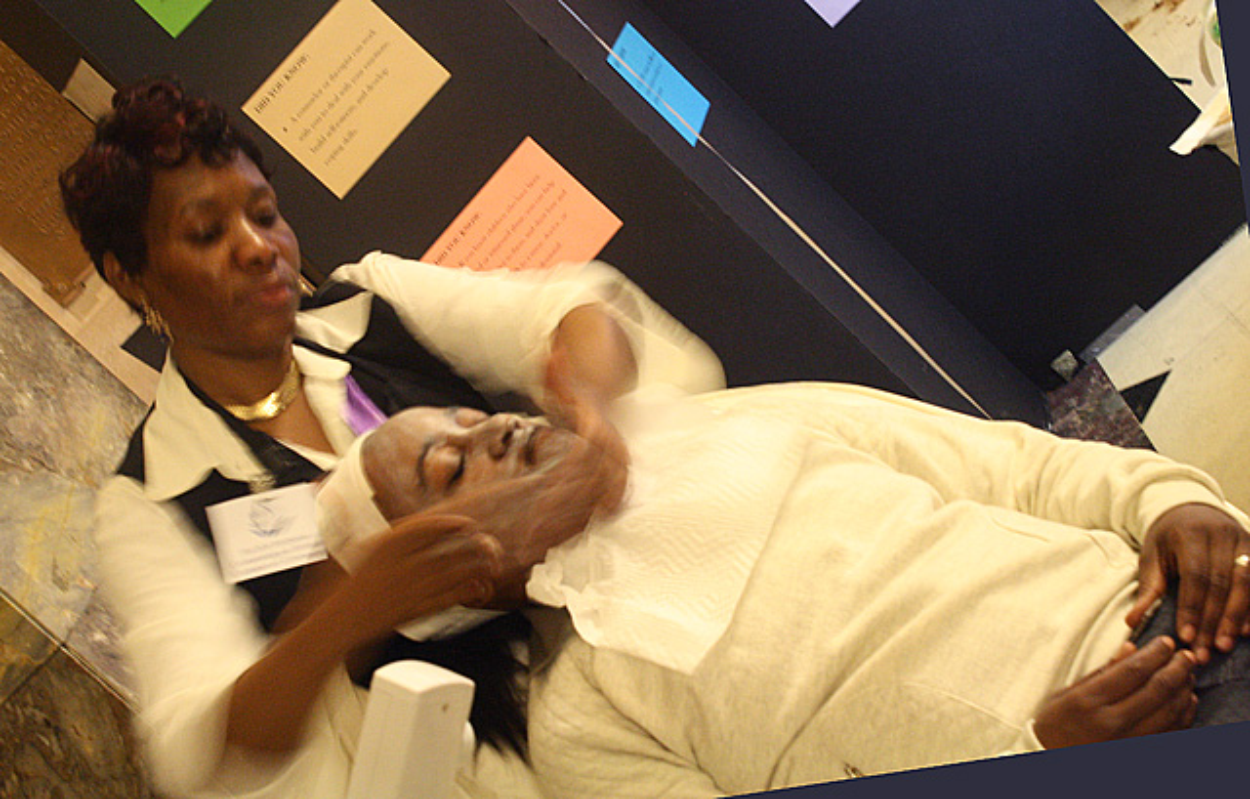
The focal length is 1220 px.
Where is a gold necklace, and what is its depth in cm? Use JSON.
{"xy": [270, 401], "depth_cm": 115.7}
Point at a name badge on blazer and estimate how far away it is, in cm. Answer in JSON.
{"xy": [266, 532], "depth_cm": 110.1}
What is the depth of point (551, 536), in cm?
107.1
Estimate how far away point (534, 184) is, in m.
1.396
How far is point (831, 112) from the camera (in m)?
1.530
